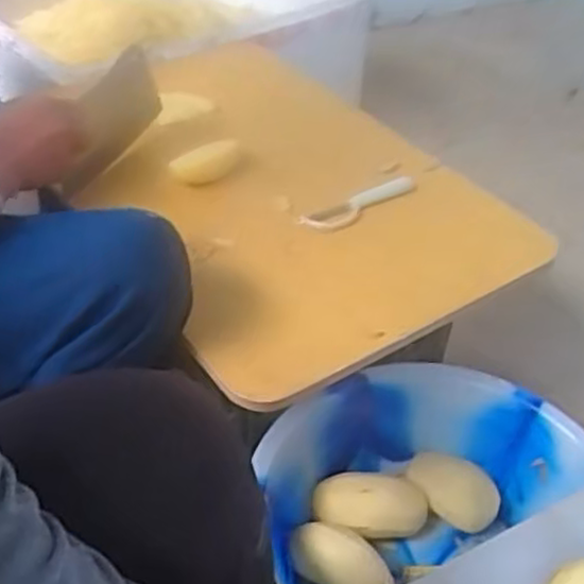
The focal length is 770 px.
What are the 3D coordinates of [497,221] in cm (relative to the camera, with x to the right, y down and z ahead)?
(21.2, -7.3, 78.7)

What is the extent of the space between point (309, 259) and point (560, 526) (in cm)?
34.1

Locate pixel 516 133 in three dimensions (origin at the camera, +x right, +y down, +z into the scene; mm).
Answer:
(465, -329, 1581)

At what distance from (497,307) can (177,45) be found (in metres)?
0.592

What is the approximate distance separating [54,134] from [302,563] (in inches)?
18.63

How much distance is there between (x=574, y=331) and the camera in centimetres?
98.1

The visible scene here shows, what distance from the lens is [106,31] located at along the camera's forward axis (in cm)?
114.9

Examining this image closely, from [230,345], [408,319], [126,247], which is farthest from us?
[408,319]

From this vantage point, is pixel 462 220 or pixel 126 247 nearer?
pixel 126 247

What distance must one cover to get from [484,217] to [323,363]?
0.273m

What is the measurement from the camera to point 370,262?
76.5cm

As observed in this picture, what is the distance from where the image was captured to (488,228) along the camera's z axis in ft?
2.563

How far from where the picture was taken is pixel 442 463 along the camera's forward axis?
858 mm

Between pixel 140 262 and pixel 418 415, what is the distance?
16.20 inches

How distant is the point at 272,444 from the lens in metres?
0.766

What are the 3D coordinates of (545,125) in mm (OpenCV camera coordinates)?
(537, -352, 1617)

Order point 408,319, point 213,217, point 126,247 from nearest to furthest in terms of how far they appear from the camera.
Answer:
1. point 126,247
2. point 408,319
3. point 213,217

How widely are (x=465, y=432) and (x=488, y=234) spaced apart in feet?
0.738

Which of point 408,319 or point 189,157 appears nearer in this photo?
point 408,319

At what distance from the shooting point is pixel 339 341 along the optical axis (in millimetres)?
669

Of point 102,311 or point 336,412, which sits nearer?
point 102,311

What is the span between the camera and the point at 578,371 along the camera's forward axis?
96.3cm

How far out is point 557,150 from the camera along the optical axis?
59.55 inches
